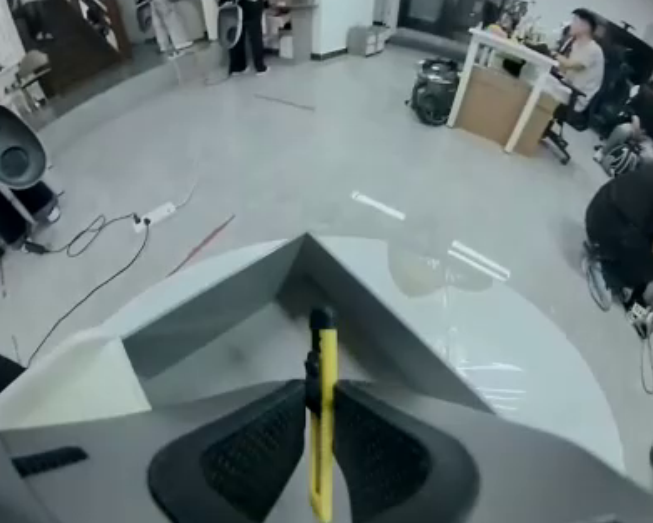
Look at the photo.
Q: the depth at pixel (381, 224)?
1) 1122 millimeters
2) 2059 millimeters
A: 1
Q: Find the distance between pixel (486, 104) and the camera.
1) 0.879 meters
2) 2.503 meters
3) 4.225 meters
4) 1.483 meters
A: 4
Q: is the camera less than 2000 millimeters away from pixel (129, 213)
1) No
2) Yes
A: 2
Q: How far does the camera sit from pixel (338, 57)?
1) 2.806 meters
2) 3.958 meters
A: 1
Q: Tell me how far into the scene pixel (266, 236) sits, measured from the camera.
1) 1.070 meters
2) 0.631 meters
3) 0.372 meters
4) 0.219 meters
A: 1
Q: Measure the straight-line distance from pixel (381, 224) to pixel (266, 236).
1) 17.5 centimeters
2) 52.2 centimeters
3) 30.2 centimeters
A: 2
